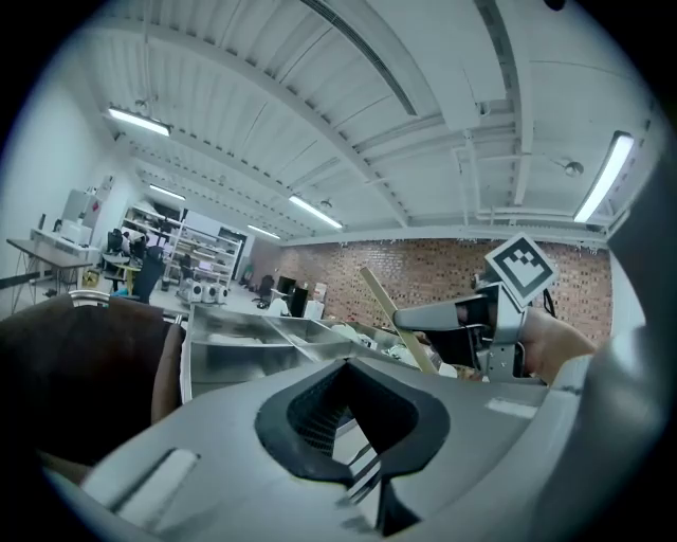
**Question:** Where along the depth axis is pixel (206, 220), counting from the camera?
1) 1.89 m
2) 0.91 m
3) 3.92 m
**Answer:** 3)

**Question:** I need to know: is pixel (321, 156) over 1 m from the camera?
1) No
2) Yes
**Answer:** 2)

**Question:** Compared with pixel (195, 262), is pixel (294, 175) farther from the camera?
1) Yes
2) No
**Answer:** 2)

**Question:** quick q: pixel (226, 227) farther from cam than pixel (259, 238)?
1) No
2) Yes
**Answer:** 1)

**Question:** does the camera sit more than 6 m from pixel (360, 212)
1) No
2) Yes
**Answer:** 1)

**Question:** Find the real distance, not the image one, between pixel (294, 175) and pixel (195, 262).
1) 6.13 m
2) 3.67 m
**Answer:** 2)

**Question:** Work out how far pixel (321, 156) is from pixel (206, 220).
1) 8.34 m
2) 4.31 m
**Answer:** 2)

